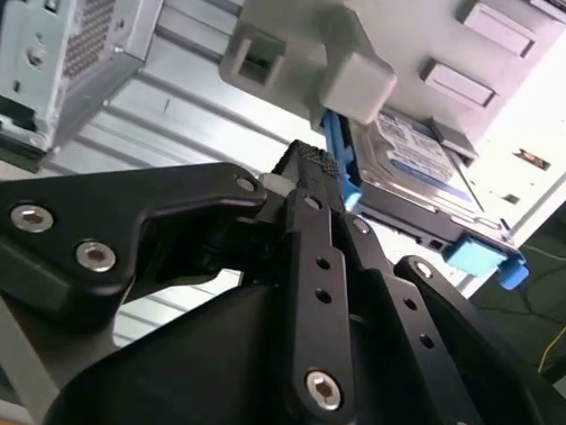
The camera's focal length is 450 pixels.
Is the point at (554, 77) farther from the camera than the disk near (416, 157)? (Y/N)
Y

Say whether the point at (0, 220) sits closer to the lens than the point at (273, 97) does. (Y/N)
Y

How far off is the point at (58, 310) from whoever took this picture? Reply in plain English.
6.9 centimetres or so.

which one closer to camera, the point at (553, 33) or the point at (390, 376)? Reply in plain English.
The point at (390, 376).

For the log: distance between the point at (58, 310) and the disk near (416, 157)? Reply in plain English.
Best guess: 24.9 centimetres.

